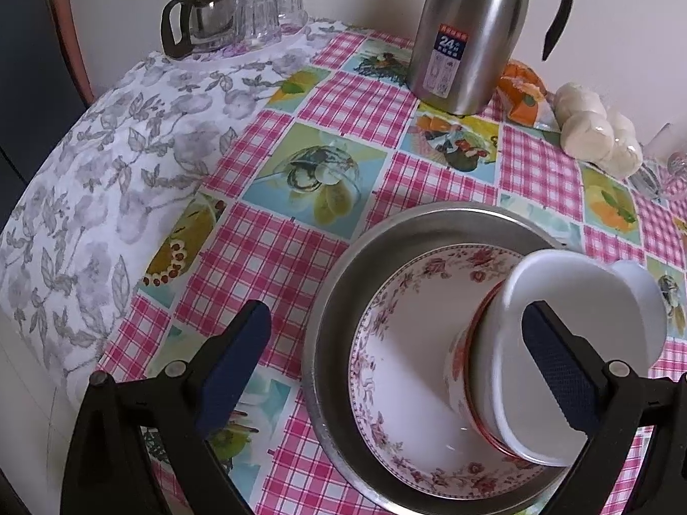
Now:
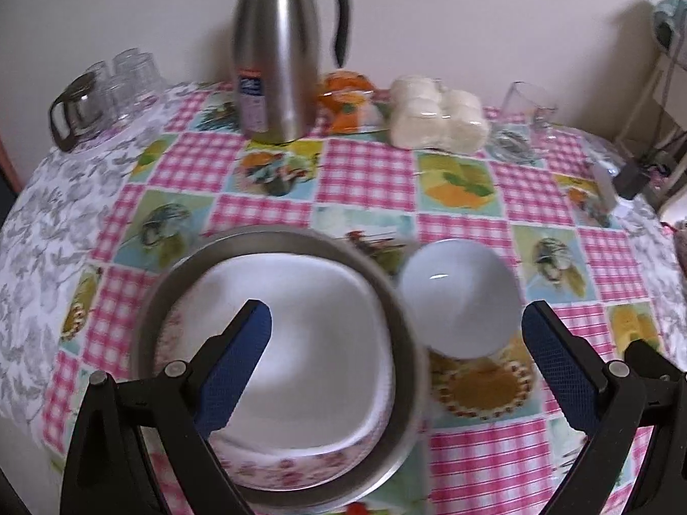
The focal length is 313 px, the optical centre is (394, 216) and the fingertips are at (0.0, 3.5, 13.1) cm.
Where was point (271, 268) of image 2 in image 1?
[567, 268]
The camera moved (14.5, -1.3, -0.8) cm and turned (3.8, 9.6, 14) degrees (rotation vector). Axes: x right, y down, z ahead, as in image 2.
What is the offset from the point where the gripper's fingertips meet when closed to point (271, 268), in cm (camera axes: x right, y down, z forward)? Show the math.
Same point in image 1: (567, 268)
Lens distortion: too large to triangulate
Depth: about 16.5 cm
Right of the camera: about -6.9 cm
Down from the camera: about 3.0 cm
Offset = (right, down, depth) - fingertips = (-6.9, 3.0, 16.5) - (0.0, 3.5, 13.1) = (-6.9, -0.5, 3.4) cm
Is that point where the fingertips would close? no
